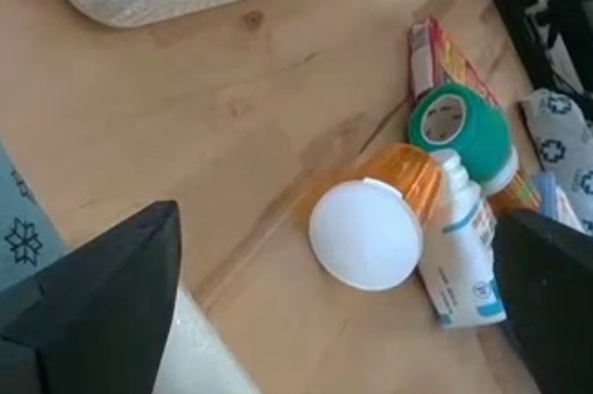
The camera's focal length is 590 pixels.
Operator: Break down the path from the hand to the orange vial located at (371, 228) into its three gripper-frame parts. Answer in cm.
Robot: 1.9 cm right, 4.6 cm down and 7.9 cm forward to get there.
